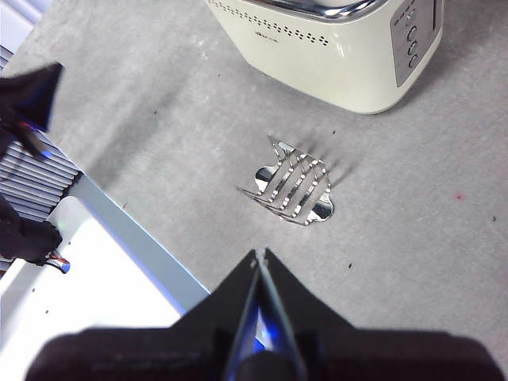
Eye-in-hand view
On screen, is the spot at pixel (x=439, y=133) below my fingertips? no
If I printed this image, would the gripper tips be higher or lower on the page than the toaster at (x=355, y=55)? lower
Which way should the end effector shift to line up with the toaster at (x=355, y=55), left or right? right
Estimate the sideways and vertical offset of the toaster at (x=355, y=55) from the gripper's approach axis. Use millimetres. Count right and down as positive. 83, -68
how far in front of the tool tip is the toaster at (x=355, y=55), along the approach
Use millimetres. 235
